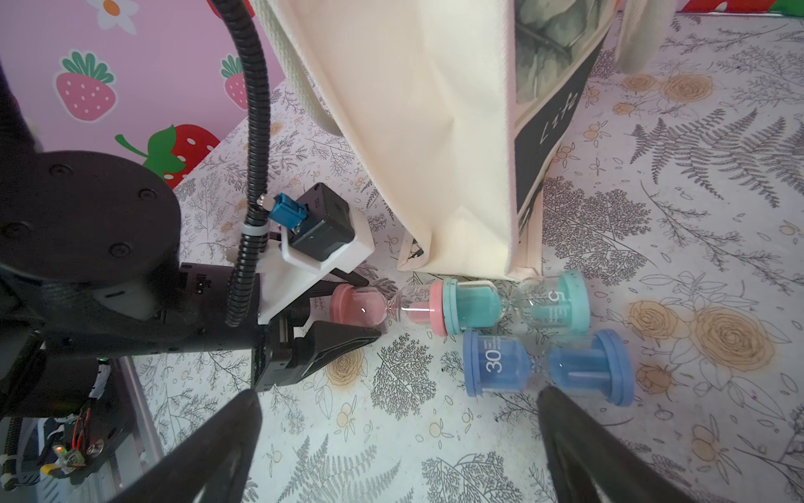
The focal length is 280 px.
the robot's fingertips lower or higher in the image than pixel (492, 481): higher
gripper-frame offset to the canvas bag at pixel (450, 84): 3 cm right, 9 cm up, 10 cm forward
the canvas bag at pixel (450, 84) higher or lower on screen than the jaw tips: higher
